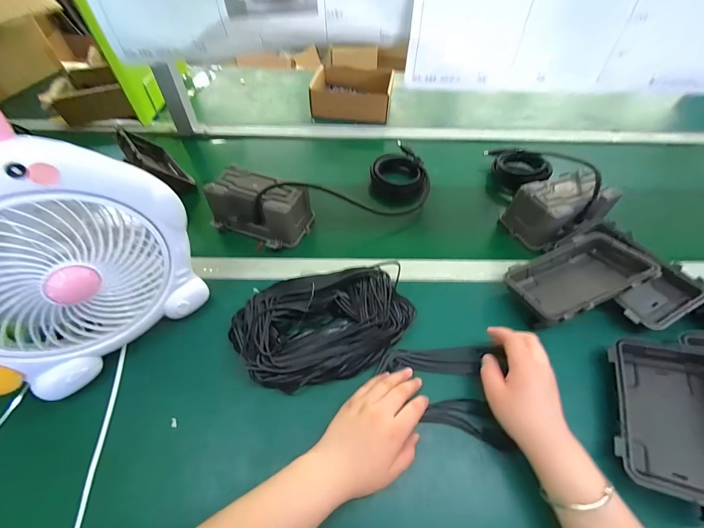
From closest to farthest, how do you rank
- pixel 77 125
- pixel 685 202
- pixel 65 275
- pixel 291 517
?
pixel 291 517 → pixel 65 275 → pixel 77 125 → pixel 685 202

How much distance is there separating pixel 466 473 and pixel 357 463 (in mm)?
130

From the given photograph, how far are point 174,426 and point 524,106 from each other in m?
1.015

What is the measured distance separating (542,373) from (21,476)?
25.58 inches

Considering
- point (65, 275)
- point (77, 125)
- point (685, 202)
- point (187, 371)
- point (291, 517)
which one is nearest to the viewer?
point (291, 517)

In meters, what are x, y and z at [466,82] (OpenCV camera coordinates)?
(0.105, -0.168, 0.278)

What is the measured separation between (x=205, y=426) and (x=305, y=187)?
14.82 inches

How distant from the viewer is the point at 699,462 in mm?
319

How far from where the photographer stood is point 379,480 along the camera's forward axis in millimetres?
288

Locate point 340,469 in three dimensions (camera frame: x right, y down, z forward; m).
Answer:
(-0.012, 0.198, 0.290)

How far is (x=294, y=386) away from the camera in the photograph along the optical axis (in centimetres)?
37.1

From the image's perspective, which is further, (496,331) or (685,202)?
(685,202)

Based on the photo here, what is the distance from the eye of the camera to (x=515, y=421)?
12.56 inches

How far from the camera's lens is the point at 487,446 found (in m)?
0.341

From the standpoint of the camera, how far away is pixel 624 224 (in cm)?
197.1

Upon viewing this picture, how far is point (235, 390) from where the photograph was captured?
0.378 m

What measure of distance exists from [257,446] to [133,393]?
0.559 feet

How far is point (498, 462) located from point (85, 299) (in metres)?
0.482

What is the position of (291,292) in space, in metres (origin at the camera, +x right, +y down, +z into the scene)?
(-0.083, 0.039, 0.410)

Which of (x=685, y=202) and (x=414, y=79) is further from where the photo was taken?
(x=685, y=202)

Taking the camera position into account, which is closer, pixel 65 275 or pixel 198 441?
pixel 65 275

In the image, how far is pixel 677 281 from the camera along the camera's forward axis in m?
0.454

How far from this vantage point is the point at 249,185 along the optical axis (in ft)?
1.684
